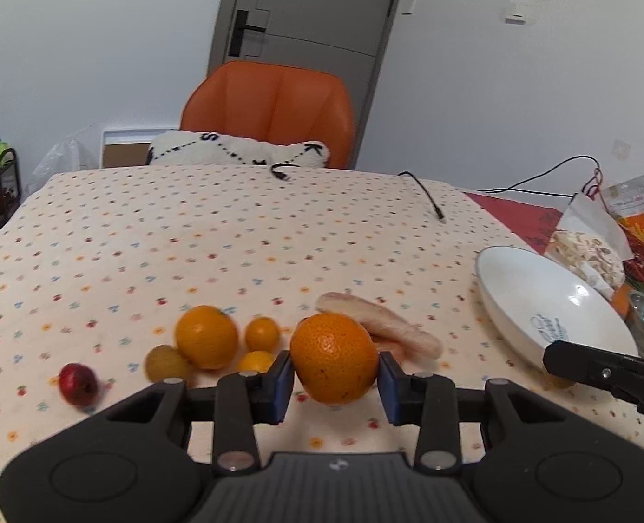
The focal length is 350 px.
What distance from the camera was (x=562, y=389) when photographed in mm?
227

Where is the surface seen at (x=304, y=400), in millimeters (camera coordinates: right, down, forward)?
(-11, 81, 190)

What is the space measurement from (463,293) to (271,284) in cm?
18.6

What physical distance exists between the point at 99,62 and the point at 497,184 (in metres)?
1.74

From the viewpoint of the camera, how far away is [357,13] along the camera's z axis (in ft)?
4.68

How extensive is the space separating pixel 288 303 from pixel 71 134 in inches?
65.45

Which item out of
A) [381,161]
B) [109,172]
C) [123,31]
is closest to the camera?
[109,172]

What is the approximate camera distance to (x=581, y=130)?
737 mm

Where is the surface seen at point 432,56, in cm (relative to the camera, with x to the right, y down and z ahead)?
(47.3, -91.6, 128.3)

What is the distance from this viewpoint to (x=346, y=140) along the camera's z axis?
863 millimetres

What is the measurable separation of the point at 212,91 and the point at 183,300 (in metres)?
0.80

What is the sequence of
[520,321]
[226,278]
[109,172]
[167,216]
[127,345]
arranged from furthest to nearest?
1. [109,172]
2. [167,216]
3. [520,321]
4. [226,278]
5. [127,345]

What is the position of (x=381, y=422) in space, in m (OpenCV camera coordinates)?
(0.034, 0.094, 0.185)

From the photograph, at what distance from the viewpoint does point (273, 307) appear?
255 millimetres

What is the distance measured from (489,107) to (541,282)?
98.2 centimetres

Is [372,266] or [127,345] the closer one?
[127,345]

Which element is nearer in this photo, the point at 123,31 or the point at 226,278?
the point at 226,278

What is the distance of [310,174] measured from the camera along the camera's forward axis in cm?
52.6

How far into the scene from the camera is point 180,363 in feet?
0.56

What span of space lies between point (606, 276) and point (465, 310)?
301 millimetres

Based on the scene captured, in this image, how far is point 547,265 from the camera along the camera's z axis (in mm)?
349

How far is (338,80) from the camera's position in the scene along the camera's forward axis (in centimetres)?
89.1

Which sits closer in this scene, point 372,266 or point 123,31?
point 372,266
